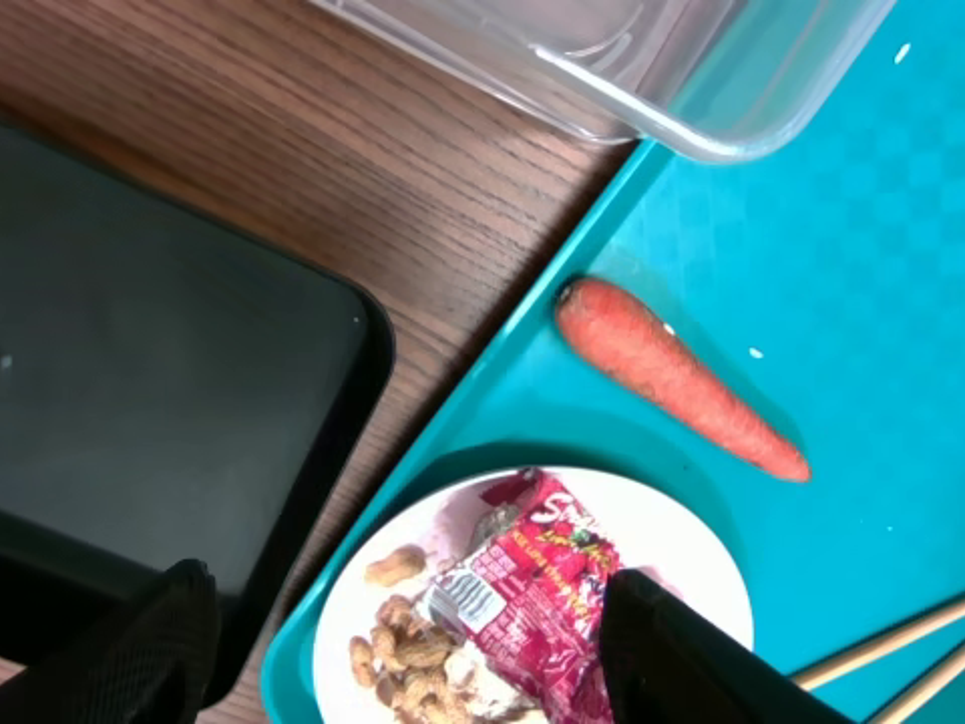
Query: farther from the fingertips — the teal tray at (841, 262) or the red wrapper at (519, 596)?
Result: teal tray
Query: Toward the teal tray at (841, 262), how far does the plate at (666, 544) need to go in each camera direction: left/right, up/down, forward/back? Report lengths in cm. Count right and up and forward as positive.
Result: [6.2, 11.4, -1.6]
